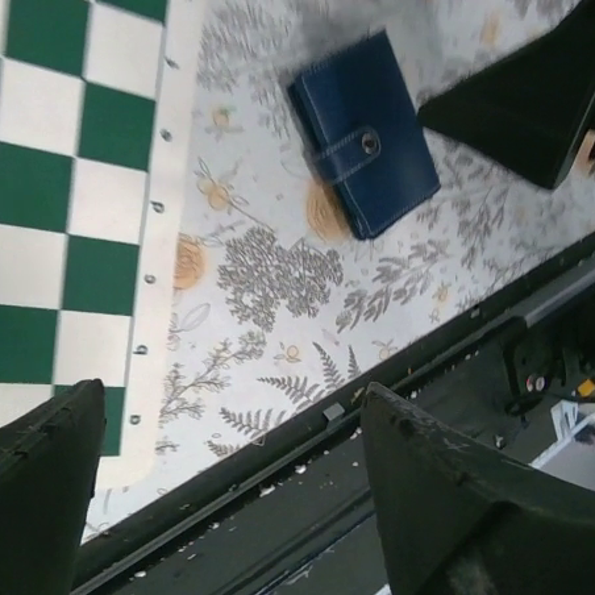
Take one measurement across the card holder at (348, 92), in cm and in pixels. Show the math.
Physical span ≈ 10.2 cm
Edges: (333, 55), (394, 222)
Apparent span = √((394 - 333)² + (222 - 55)²) = 178 px
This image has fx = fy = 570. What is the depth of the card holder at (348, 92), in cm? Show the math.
Depth = focal length × physical span / apparent span = 570 × 10.2 / 178 = 32.7 cm
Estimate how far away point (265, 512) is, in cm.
34.7
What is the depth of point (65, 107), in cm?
26.5
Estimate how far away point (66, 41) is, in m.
0.263
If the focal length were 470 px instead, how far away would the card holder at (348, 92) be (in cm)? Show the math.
Depth = focal length × physical span / apparent span = 470 × 10.2 / 178 = 26.9 cm
